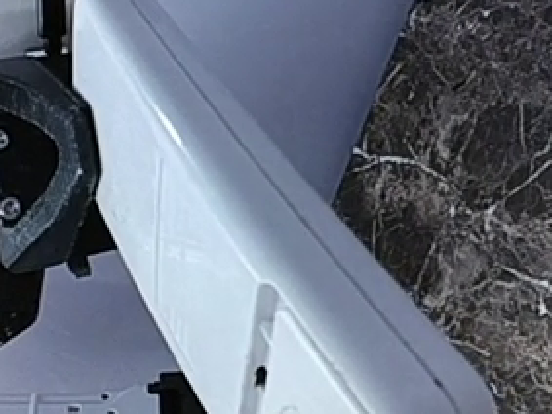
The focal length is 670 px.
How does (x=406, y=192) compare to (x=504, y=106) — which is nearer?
(x=504, y=106)

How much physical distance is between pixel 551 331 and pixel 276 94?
38.1cm

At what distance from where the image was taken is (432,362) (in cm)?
7.5

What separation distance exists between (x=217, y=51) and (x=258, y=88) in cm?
5.5

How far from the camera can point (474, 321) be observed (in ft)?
1.401

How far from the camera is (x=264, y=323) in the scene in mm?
91

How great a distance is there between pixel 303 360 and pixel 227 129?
0.040 metres

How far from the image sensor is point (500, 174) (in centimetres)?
43.9

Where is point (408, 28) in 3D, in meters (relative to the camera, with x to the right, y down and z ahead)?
(0.124, -0.168, 0.605)

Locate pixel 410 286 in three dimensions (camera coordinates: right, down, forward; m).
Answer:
(0.103, 0.062, 0.507)

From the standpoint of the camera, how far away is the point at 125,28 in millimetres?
129

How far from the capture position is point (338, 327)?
7.9cm

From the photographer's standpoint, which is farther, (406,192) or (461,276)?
(406,192)

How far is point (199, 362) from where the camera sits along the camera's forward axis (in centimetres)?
11.8

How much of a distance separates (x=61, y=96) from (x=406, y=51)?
0.488 m

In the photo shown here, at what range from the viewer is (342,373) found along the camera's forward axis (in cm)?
7.6

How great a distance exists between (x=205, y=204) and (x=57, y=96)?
8.1 centimetres

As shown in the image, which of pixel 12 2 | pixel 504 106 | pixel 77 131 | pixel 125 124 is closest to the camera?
pixel 125 124

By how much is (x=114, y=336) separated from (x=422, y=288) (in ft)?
1.176

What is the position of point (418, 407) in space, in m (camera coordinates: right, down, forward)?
(0.015, 0.022, 0.071)

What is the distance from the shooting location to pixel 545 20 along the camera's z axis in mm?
428

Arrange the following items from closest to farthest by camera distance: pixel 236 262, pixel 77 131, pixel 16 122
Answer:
1. pixel 236 262
2. pixel 77 131
3. pixel 16 122

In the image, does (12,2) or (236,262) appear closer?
(236,262)
